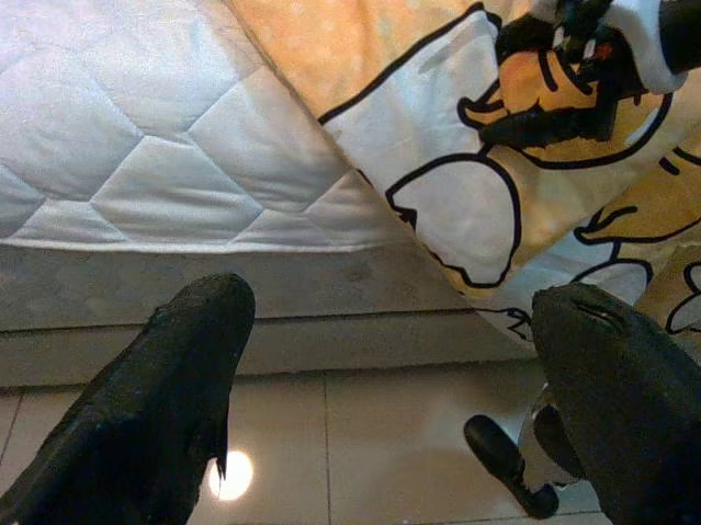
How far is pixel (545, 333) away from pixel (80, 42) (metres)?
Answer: about 0.427 m
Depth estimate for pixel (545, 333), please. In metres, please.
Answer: about 0.094 m
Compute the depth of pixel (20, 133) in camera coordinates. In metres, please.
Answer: about 0.360 m
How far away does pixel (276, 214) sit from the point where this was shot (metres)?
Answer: about 0.406 m
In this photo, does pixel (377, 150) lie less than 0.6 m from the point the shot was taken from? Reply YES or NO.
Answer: YES
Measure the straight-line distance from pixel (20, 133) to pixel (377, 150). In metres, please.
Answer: about 0.289 m
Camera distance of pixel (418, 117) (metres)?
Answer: about 0.320 m
